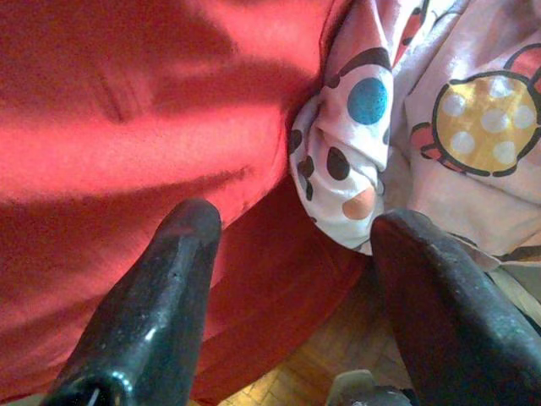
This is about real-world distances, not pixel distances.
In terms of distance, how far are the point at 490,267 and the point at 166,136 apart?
0.946 ft

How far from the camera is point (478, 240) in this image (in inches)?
10.13

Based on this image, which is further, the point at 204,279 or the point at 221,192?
the point at 221,192

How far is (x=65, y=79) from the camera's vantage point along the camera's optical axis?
0.309ft

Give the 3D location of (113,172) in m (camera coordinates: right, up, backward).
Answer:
(-0.054, 0.010, -0.118)

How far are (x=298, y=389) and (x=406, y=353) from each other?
1.792 ft

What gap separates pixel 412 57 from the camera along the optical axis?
245mm

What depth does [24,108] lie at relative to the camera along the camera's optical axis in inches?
3.67

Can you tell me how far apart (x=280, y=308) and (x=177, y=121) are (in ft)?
1.15

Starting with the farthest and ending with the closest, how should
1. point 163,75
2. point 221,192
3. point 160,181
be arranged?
point 221,192
point 160,181
point 163,75

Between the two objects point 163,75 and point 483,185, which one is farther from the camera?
point 483,185

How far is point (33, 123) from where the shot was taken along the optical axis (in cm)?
9.6

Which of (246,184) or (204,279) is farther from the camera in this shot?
(246,184)

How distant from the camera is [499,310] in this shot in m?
0.06

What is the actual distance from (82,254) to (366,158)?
0.596 feet

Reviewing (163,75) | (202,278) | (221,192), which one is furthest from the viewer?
(221,192)

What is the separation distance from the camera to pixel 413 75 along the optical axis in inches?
9.72

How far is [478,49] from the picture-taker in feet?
0.76

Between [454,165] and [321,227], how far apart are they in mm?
104

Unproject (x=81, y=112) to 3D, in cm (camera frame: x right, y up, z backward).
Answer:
(-5.7, 2.7, -10.4)

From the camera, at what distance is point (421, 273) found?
0.07m

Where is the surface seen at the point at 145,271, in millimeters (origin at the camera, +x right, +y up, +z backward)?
(-23, -13, -65)

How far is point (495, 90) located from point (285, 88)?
0.14m
